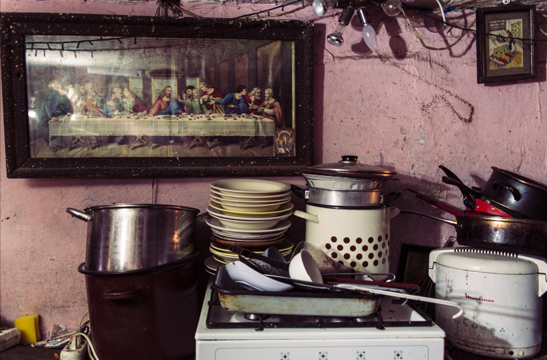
[request] What is the direct line distance between the large stainless steel pot at x=137, y=235 and the frying pan at x=459, y=211? Answer in metres. No need to be exact.
[reply] 1.0m.
[request] Let me know the depth of the large stainless steel pot at x=137, y=235. Answer in metres. No need to be exact.
[reply] 1.3m.
[request] Is the baking tray at x=298, y=302 further away from the camera than the pot lid with knob at x=350, y=169?
[reply] No.
[request] camera to the serving ladle at x=314, y=276 distance pls
Answer in metres. No need to be exact.
[reply] 1.2m.
